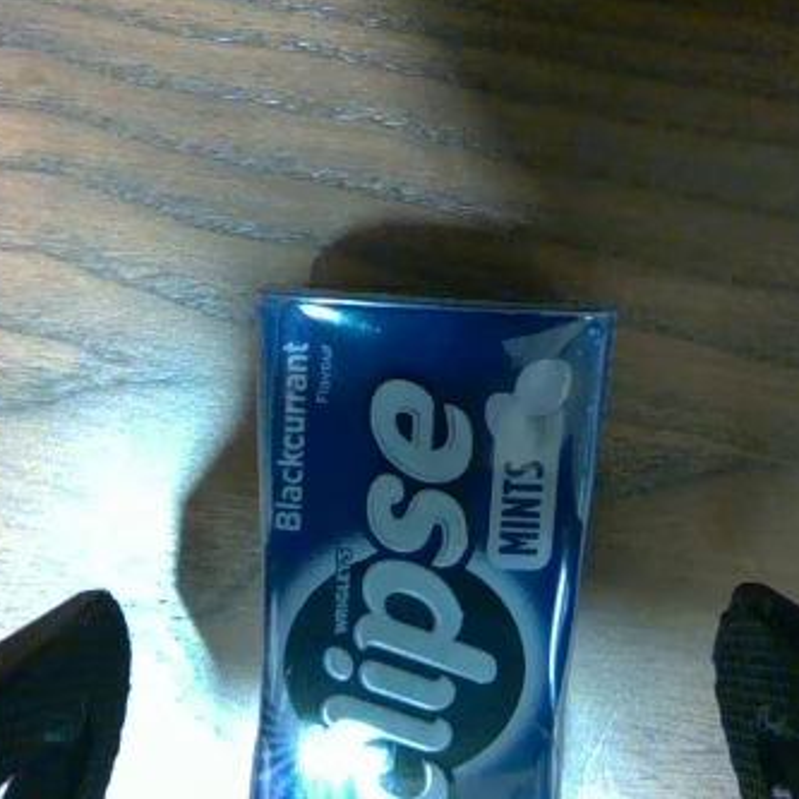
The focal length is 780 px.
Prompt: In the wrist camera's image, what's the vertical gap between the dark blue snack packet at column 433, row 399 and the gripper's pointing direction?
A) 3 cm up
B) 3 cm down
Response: A)

